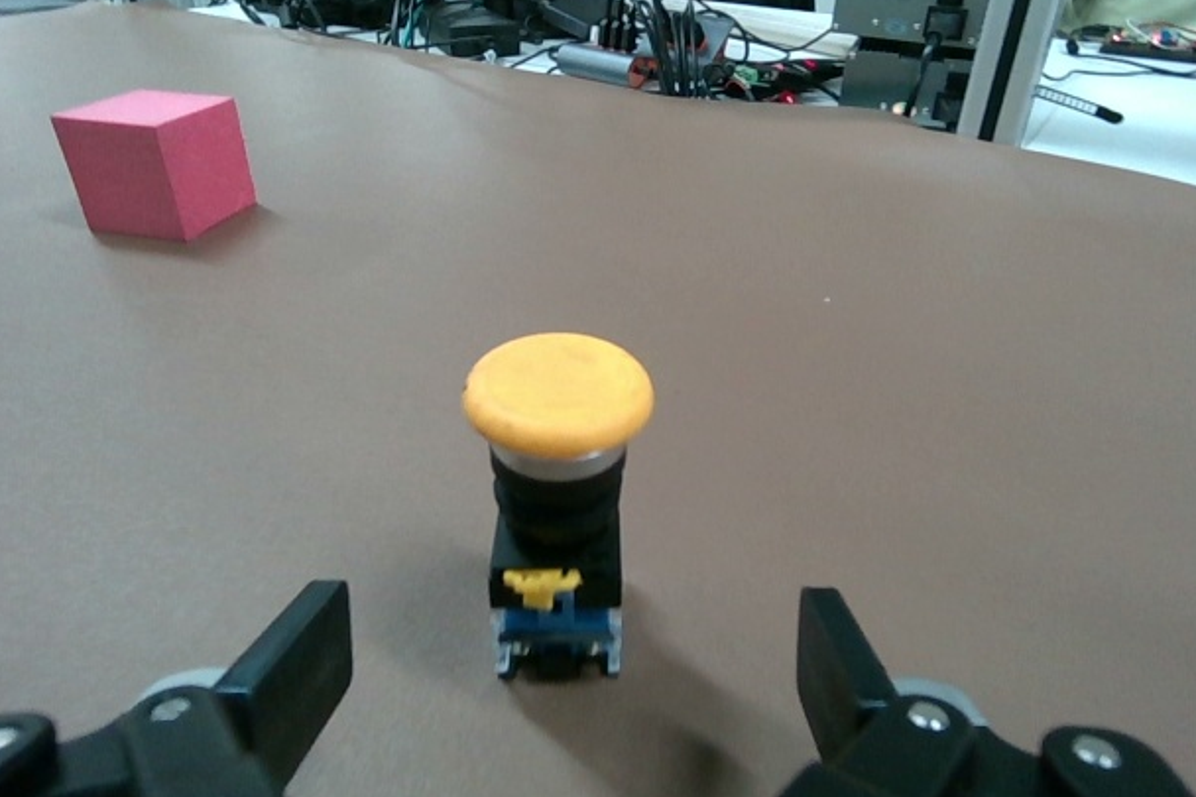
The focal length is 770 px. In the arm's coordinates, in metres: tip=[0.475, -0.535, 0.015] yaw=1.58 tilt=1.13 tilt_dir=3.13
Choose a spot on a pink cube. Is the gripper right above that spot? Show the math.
Pink cube: pixel (156, 156)
Spot straight below the gripper: (576, 629)
Offset right in the image ≈ -0.214 m
Offset up in the image ≈ 0.249 m
Image right, in the arm's axes = (cos(yaw), sin(yaw)) = (cos(1.58), sin(1.58)) = (-0.009, 1.000)
Image up, in the arm's axes = (-sin(yaw), cos(yaw)) = (-1.000, -0.009)
Move = offset right × image right + offset up × image up = -0.214 × (-0.009, 1.000) + 0.249 × (-1.000, -0.009) = (-0.247, -0.216) m
Target = tip + move = (0.475, -0.535) + (-0.247, -0.216) = (0.228, -0.751) m
Length of the move = √((-0.247)² + (-0.216)²) = 0.328 m
Lined up (within 0.02 m)? 0.328 ≥ 0.02, so no
